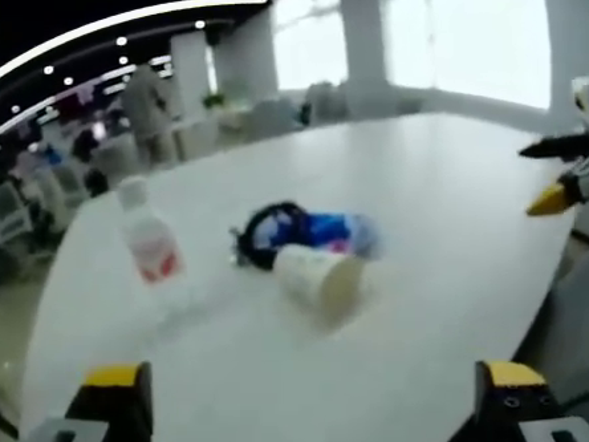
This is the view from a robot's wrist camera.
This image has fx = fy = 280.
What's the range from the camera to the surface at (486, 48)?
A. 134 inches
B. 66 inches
B
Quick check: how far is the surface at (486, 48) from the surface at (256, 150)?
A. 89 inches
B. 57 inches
A
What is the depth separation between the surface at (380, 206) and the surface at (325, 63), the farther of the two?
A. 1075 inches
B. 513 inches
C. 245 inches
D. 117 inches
D
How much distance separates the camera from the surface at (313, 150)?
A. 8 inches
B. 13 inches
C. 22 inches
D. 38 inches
D
